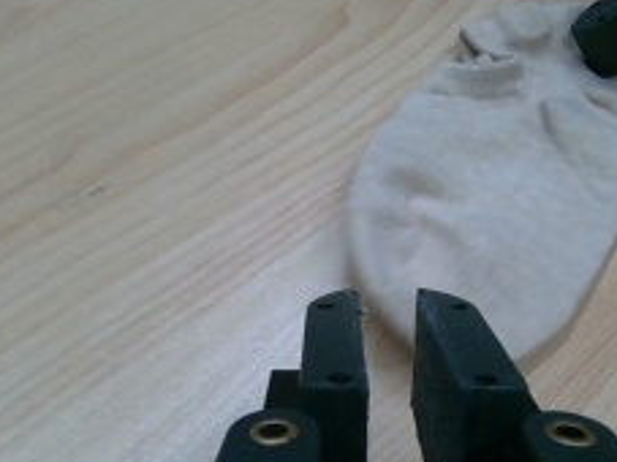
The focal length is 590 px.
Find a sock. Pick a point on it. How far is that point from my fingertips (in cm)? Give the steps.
Where the fingertips would meet: at (379, 346), depth ≈ 11.4 cm
Sock: at (515, 150), depth ≈ 19.9 cm
Ahead = object depth − fingertip depth = 19.9 − 11.4 = 8.5 cm
Right of the fingertips ≈ 5.3 cm
Down from the fingertips ≈ -6.0 cm
Distance = √(ahead² + right² + down²) = √(8.5² + 5.3² + (-6.0)²) = 11.7 cm
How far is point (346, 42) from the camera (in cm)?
23.9
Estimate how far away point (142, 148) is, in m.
0.203
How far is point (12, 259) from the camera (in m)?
0.175
